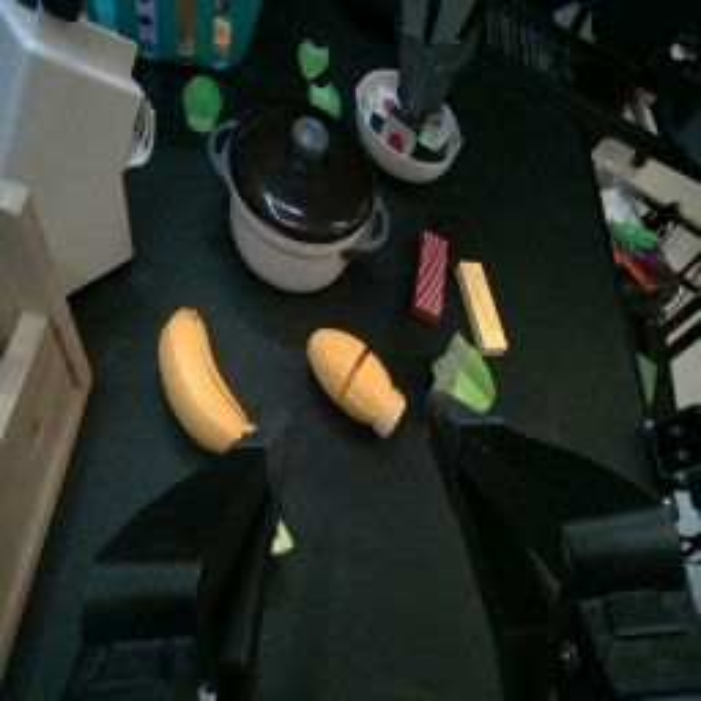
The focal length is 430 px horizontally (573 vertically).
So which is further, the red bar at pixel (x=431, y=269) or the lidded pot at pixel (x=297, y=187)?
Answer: The red bar
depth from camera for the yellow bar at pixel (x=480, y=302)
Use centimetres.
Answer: Roughly 34.5 cm
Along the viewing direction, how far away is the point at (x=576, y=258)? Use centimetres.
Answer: Roughly 41.9 cm
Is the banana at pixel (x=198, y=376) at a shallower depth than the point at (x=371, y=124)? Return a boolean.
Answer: True
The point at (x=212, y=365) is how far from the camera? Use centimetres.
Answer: Roughly 25.3 cm
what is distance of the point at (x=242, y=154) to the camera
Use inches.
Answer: Roughly 10.9 in
